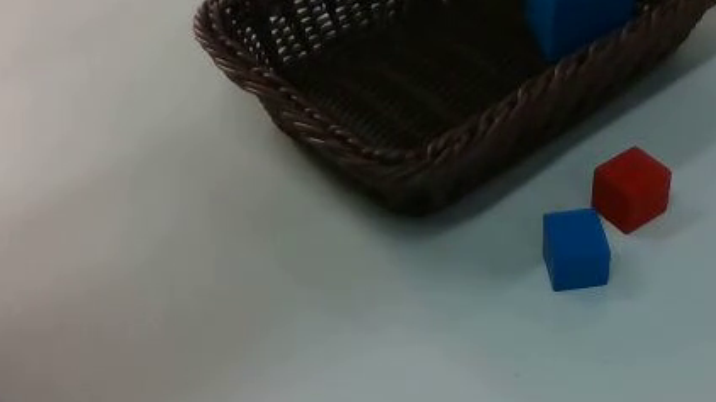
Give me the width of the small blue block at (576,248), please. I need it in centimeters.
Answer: 3.3 centimetres
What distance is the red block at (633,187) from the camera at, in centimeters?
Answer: 53.5 centimetres
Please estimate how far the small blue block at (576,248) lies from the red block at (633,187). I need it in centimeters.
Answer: 5.3 centimetres
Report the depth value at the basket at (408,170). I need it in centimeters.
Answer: 49.3 centimetres
